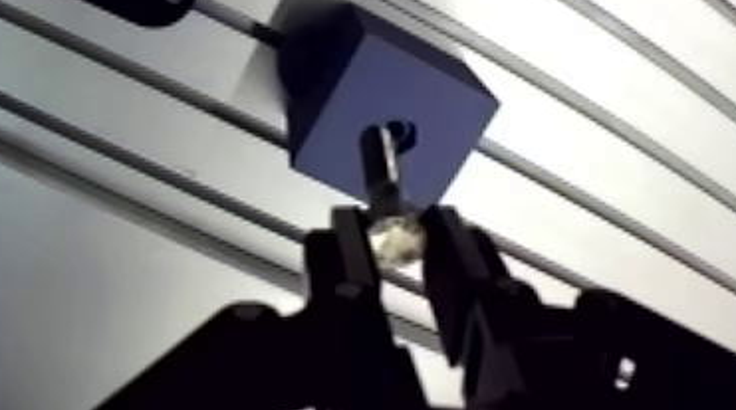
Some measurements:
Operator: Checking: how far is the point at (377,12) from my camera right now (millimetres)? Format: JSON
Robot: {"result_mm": 399}
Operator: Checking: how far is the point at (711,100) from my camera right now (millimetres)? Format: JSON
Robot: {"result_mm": 455}
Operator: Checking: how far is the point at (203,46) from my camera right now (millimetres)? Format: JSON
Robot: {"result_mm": 396}
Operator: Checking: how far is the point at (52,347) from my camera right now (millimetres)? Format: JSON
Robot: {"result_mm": 457}
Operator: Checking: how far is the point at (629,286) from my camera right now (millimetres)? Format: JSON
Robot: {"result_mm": 503}
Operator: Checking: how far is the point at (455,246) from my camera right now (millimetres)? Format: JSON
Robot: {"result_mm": 159}
